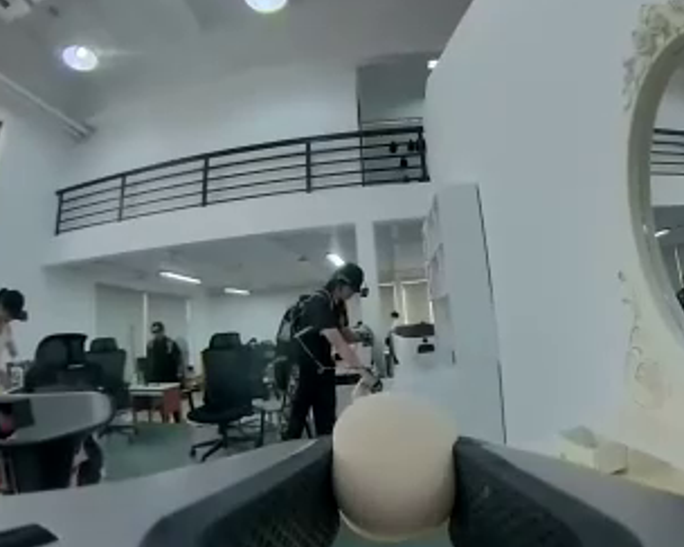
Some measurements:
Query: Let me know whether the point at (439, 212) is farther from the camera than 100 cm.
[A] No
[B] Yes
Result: [B]
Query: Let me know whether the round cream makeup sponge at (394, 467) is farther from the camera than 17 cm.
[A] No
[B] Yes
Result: [A]
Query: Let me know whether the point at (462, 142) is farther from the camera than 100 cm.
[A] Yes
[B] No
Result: [A]
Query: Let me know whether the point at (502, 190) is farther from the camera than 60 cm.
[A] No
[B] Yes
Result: [B]
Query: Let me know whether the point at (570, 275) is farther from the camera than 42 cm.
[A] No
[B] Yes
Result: [B]
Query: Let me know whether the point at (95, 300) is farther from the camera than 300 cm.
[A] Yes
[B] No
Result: [A]
